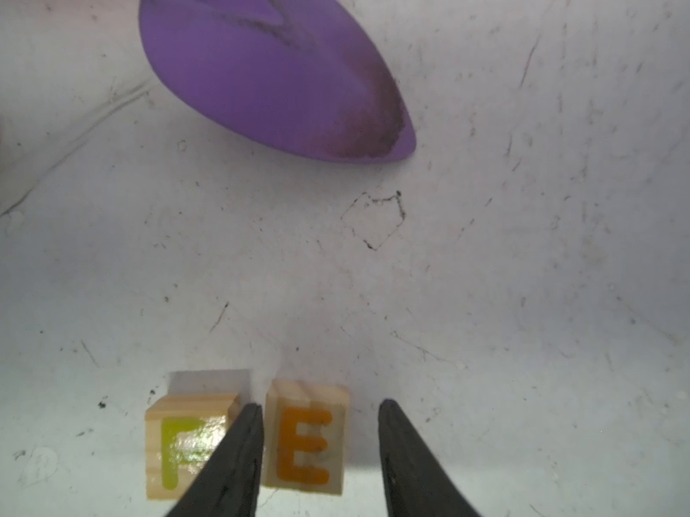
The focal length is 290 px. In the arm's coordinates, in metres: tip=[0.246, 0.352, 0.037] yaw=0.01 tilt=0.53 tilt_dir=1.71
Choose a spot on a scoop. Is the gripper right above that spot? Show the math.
Scoop: at (276, 80)
Spot straight below the gripper: (320, 410)
Error right in the image ≈ -0.015 m
Error up in the image ≈ 0.104 m
Image right, in the arm's axes = (cos(yaw), sin(yaw)) = (cos(0.01), sin(0.01)) = (1.000, 0.010)
Image up, in the arm's axes = (-sin(yaw), cos(yaw)) = (-0.010, 1.000)
Move = error right * image right + error up * image up = -0.015 * (1.000, 0.010) + 0.104 * (-0.010, 1.000) = (-0.016, 0.104) m
New position = tip + move = (0.246, 0.352) + (-0.016, 0.104) = (0.230, 0.456) m
Distance to move = sqrt((-0.016)^2 + 0.104^2) = 0.105 m
Lined up (within 0.02 m)? 0.105 >= 0.02, so no
